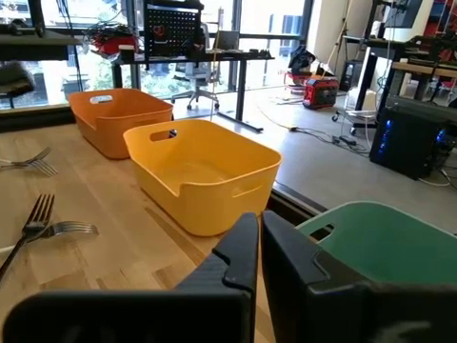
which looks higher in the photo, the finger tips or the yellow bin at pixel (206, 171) The yellow bin at pixel (206, 171) is higher in the photo.
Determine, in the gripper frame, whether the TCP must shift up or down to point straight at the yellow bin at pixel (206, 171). It's down in the gripper's frame.
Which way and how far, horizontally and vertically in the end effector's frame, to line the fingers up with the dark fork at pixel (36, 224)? Move 23.2 cm left and 12.4 cm down.
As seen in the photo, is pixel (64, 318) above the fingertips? No.
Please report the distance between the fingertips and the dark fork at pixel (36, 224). I estimate 33.7 cm.
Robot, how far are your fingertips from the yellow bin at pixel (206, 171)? approx 39.2 cm
